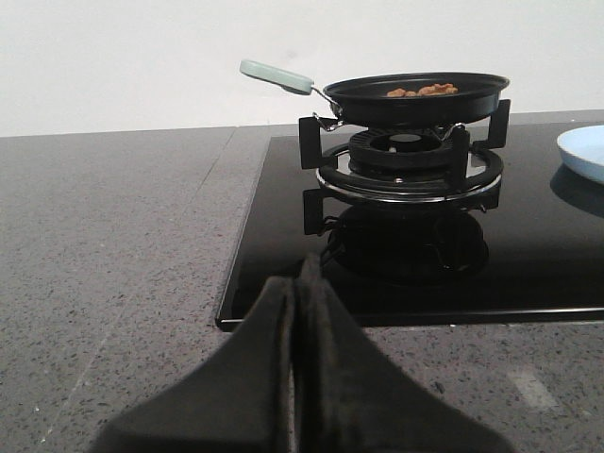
Query: Estimate how far from the lens the pale-green handle near (276, 76) is.
a) 0.98m
b) 0.38m
c) 0.61m
d) 1.56m
Result: b
Query: Estimate how far from the lens pixel (467, 77) is.
a) 0.15m
b) 0.09m
c) 0.47m
d) 0.27m
Result: c
Query: Estimate how far from the lens pixel (39, 307) is.
a) 0.15m
b) 0.08m
c) 0.05m
d) 0.28m
Result: d
Query: Estimate how far from the lens pixel (62, 431) is.
a) 0.13m
b) 0.19m
c) 0.06m
d) 0.09m
Result: b
Query: Estimate how far from the lens pixel (349, 246) is.
a) 0.50m
b) 0.32m
Result: b
